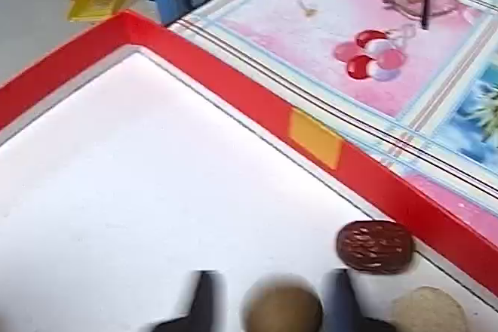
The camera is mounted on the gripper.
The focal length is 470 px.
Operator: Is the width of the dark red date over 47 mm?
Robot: No.
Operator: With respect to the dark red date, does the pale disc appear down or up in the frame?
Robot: down
